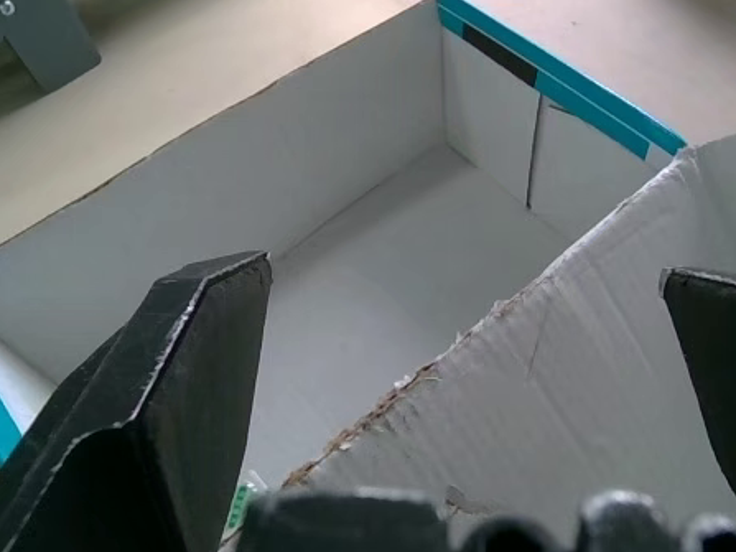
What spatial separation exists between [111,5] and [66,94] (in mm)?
90

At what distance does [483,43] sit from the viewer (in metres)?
0.267

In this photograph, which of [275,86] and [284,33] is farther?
[284,33]

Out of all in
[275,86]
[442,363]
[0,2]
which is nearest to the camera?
[442,363]

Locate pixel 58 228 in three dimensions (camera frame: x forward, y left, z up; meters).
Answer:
(0.223, 0.101, 0.016)

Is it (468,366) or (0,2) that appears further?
(0,2)

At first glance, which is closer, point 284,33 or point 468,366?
point 468,366

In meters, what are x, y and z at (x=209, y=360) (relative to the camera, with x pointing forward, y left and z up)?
(0.075, 0.017, -0.009)

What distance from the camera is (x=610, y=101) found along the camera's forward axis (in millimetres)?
227

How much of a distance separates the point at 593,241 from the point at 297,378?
0.140 meters

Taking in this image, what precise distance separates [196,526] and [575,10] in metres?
0.404

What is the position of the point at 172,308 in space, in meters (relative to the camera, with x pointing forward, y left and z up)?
(0.072, 0.021, -0.003)

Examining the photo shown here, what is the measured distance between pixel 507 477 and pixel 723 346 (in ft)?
0.285

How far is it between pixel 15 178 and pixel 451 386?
275mm

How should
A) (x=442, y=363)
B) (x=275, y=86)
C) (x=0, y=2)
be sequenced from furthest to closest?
1. (x=0, y=2)
2. (x=275, y=86)
3. (x=442, y=363)

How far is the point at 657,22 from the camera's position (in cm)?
37.8

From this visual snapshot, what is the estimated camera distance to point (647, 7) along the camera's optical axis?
15.26 inches

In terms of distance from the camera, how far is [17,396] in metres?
0.206

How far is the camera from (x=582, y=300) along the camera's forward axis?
0.170 metres

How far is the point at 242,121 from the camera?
9.81 inches

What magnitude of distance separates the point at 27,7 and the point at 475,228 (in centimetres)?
26.1

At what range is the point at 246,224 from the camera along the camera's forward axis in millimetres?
282

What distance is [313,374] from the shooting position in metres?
0.270
